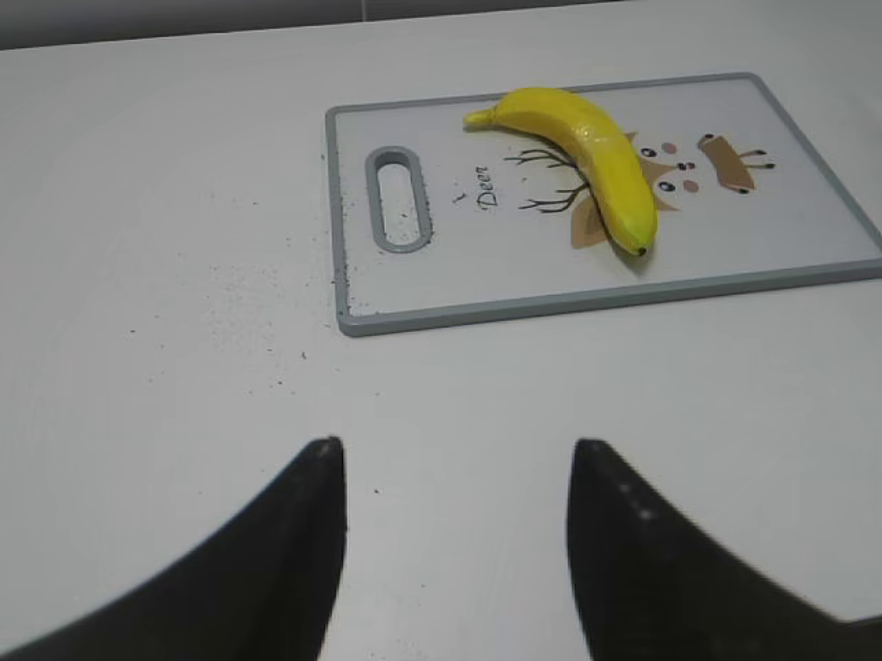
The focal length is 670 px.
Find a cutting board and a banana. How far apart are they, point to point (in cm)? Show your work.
Cutting board: at (460, 226), depth ≈ 46.3 cm
Banana: at (558, 116), depth ≈ 48.5 cm
Difference in the image plane ≈ 10.8 cm
Depth difference = 48.5 − 46.3 = 2.2 cm
Total distance = √(difference in the image plane² + depth difference²) = √(10.8² + 2.2²) = 11.0 cm
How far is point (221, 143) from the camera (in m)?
0.534
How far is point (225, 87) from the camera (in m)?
0.583
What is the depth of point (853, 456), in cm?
35.2
